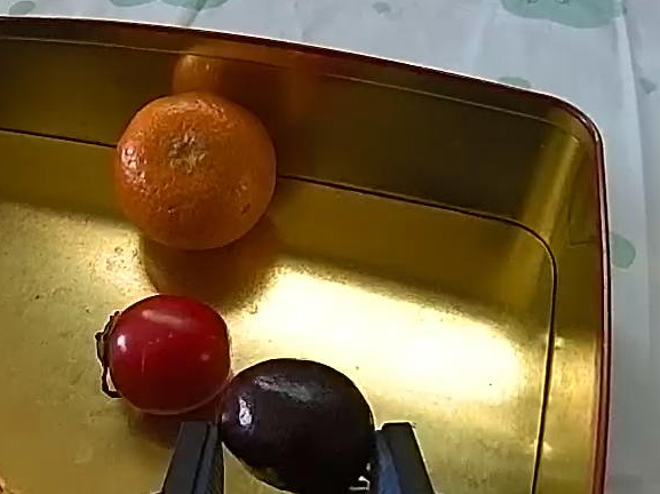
The actual distance between the smooth dark purple fruit at pixel x=293, y=420 and the small red tomato at pixel x=166, y=353 is close to 5 cm.
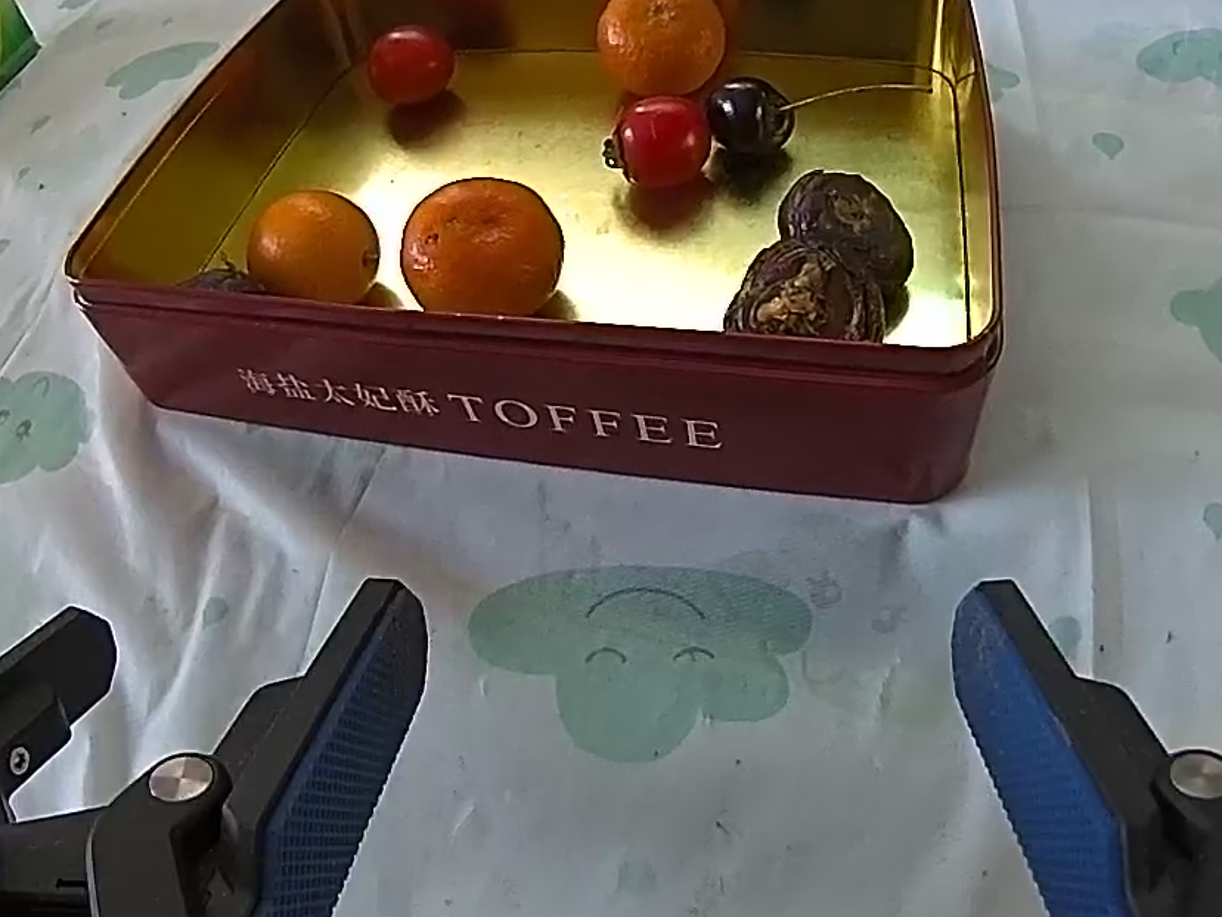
The actual distance between the smooth dark purple fruit at pixel x=746, y=111 and the small red tomato at pixel x=663, y=130 is close to 3 cm.
